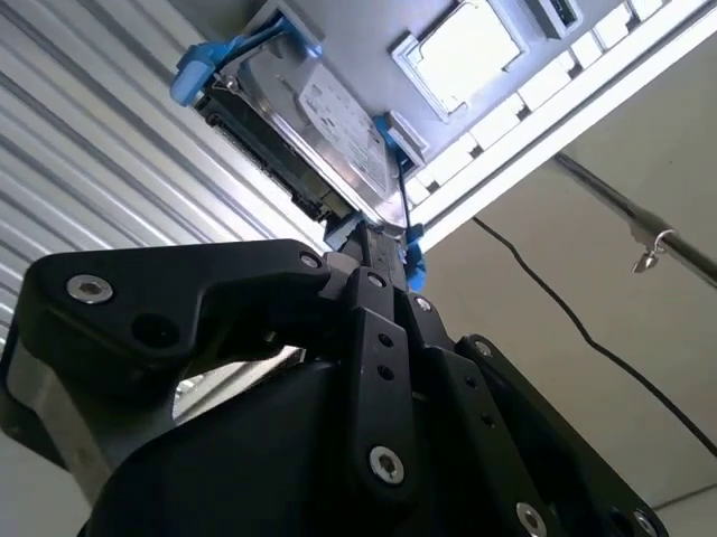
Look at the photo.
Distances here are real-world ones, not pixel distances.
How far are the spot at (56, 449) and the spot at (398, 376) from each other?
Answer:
6.3 centimeters
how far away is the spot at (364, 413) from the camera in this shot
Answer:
7.2 centimeters
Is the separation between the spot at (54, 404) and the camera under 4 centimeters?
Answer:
no
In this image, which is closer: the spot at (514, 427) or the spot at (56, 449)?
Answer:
the spot at (56, 449)
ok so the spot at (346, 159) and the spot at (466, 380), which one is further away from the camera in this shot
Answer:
the spot at (346, 159)
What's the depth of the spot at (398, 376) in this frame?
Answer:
8.5 centimeters
